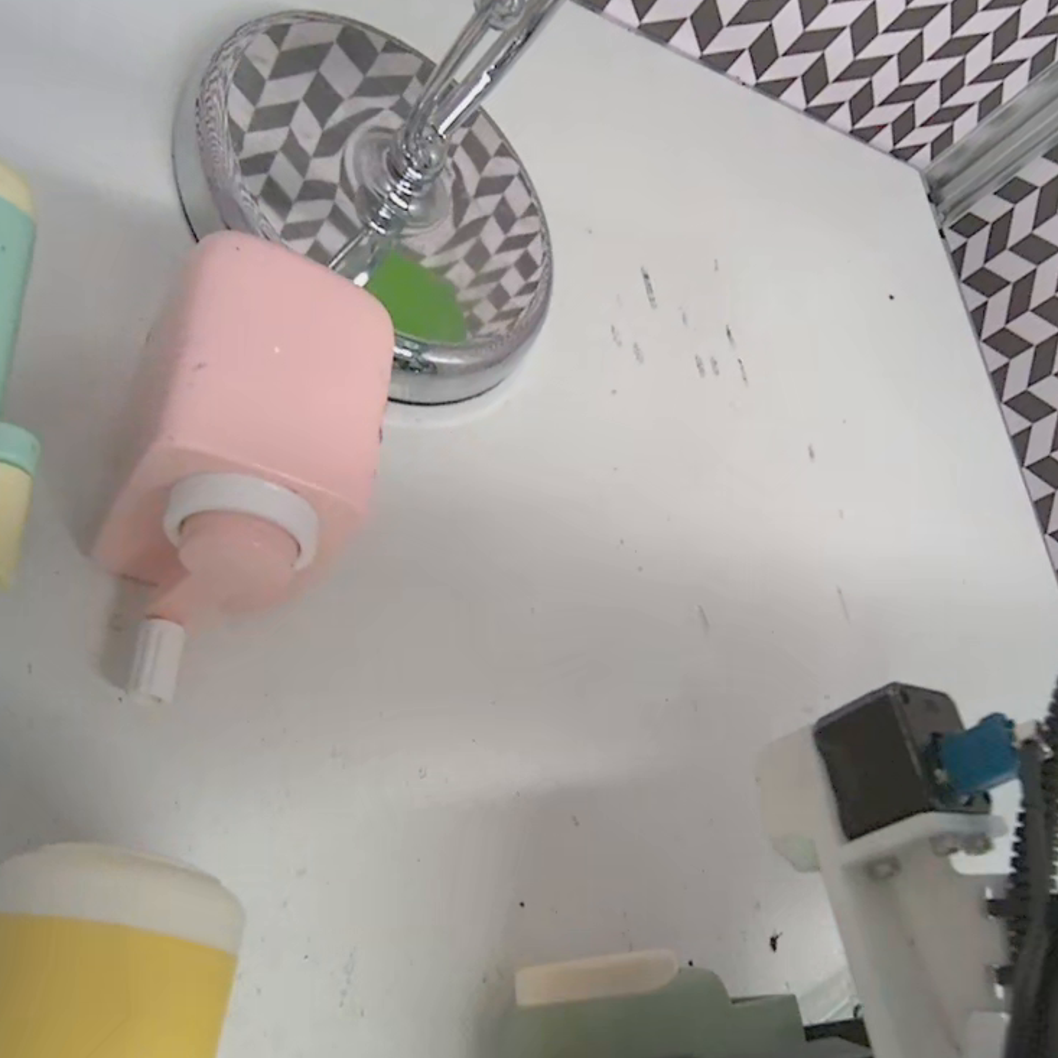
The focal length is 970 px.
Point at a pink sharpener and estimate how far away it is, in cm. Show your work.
Location: (241, 501)
Edge pixels: (138, 451), (367, 511)
Size in the image = √((367 - 138)² + (511 - 451)²) = 237 px
True size ≈ 5.8 cm
Distance = focal length × true size / size in the image = 970 × 5.8 / 237 = 23.7 cm
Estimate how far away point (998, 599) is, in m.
0.601
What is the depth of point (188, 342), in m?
0.243
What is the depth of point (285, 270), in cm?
26.5
